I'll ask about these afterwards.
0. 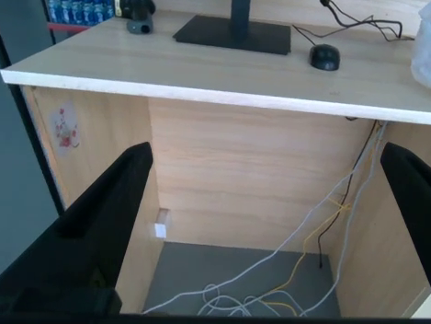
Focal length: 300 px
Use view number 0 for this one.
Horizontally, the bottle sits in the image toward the left.
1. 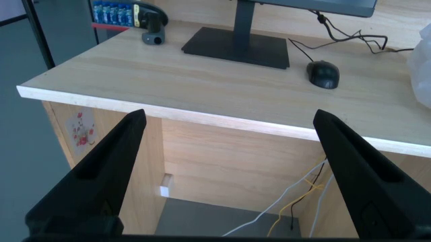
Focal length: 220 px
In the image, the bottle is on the left.
